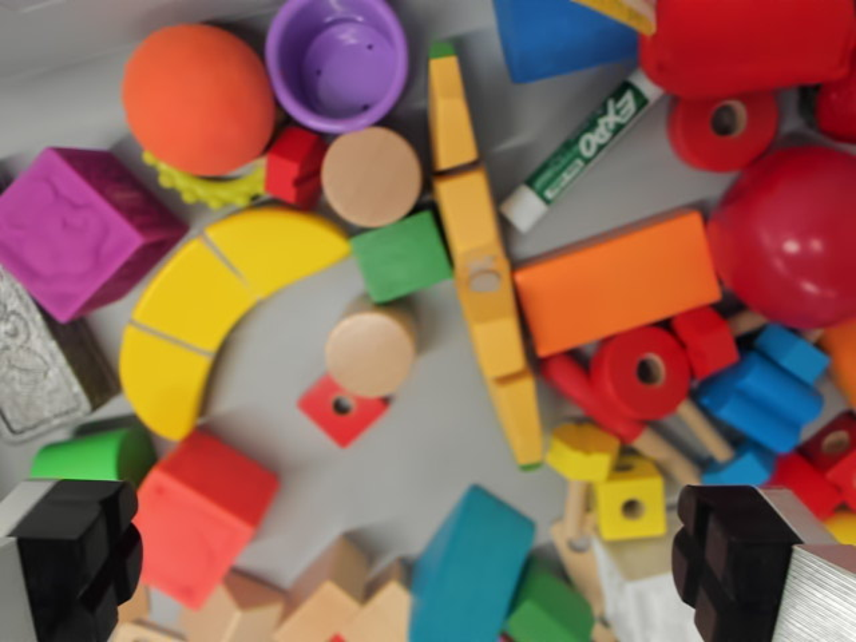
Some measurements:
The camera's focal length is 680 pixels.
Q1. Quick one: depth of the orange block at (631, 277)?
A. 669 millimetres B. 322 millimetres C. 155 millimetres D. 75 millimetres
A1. B

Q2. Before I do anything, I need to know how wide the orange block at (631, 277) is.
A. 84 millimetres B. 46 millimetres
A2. B

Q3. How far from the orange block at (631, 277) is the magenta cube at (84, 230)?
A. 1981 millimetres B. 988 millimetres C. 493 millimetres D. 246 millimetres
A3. D

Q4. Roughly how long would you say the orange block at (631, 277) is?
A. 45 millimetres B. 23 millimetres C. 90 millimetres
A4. C

